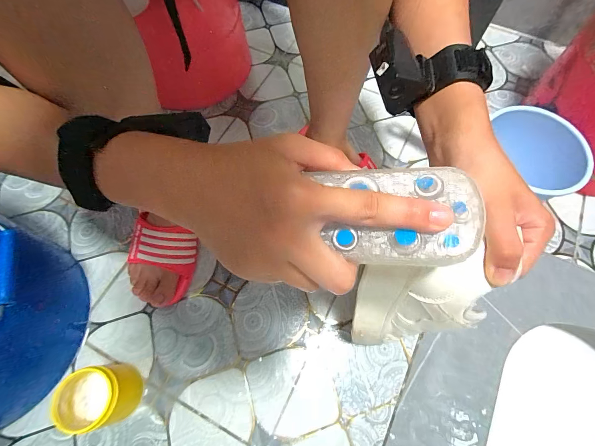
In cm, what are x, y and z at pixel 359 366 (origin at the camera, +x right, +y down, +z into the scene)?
(8.2, 19.1, 38.9)

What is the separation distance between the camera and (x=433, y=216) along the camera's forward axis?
5.76 inches

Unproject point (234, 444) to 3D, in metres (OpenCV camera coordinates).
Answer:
(-0.077, 0.269, 0.354)

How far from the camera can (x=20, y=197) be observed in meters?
0.500

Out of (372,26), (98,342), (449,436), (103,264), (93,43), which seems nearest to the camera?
(93,43)

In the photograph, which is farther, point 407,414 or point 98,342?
point 98,342

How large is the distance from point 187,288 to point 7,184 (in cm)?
38.2

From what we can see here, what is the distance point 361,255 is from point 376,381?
299 mm

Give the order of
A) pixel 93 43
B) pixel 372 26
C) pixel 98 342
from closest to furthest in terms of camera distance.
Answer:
pixel 93 43 → pixel 372 26 → pixel 98 342

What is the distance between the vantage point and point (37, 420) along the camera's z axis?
371 mm

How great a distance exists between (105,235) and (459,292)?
1.639 ft

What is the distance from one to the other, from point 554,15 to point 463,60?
2.001 ft

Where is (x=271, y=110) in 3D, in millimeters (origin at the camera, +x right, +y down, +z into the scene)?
(-49, -213, 568)

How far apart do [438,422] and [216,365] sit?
28.9 centimetres

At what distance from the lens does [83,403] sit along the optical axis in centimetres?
35.6

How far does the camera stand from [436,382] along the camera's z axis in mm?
380

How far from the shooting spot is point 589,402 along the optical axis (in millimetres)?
435

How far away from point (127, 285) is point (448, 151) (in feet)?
1.479

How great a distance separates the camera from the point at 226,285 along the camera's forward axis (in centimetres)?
43.4

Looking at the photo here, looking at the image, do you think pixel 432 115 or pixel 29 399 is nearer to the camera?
pixel 432 115

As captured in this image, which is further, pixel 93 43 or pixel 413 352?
pixel 413 352

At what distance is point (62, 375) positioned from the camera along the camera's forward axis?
38.8 cm

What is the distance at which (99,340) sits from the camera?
0.407m
